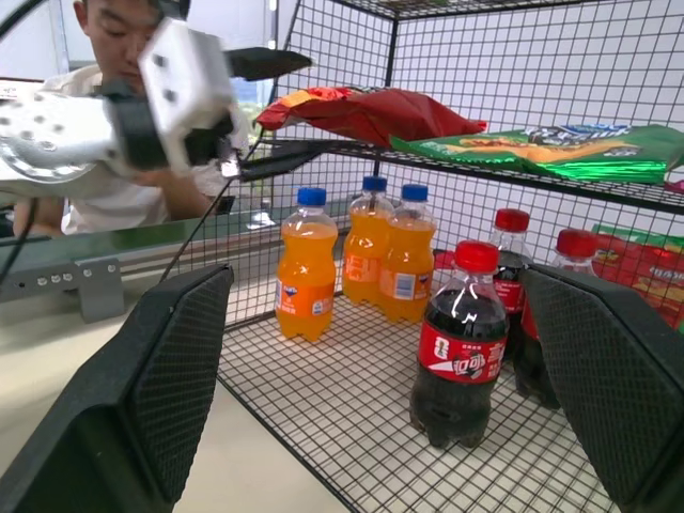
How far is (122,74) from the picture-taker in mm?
643

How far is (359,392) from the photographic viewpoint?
38.2 centimetres

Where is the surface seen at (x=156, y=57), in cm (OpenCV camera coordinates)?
(-9.0, -10.0, 21.0)

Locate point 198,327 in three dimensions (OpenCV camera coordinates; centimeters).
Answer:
(-2.6, 1.3, 7.8)

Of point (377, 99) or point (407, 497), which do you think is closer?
point (407, 497)

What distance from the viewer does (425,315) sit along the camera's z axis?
31.6 cm

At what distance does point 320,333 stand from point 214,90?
0.298 m

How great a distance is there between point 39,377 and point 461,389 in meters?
0.357

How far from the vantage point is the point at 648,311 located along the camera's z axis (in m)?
0.070

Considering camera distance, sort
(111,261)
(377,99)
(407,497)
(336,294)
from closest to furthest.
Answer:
(407,497) → (377,99) → (111,261) → (336,294)

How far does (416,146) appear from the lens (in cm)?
28.0

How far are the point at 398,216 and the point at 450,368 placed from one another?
21.3cm

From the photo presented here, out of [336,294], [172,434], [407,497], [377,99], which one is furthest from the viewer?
[336,294]

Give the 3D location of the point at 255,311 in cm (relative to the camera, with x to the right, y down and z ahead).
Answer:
(-9.6, 6.6, 50.3)

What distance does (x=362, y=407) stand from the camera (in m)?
0.364

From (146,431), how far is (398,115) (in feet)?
1.140

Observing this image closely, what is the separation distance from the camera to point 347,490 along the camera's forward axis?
0.930 ft

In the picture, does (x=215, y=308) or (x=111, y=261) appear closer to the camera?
(x=215, y=308)

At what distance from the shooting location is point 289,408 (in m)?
0.354

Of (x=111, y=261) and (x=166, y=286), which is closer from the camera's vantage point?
(x=166, y=286)

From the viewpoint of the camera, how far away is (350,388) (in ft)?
1.266

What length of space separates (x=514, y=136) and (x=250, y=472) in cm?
31.7

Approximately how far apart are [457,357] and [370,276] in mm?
231
